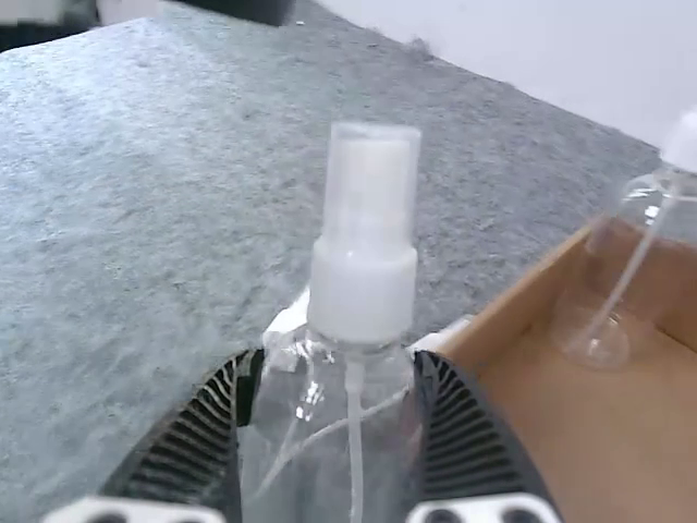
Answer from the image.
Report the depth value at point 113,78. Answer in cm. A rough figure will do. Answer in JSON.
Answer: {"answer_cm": 46}
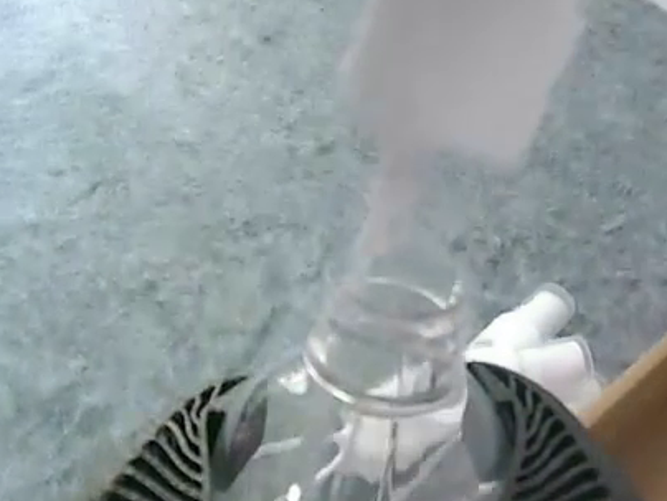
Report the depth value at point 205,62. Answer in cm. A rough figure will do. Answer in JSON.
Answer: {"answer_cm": 41}
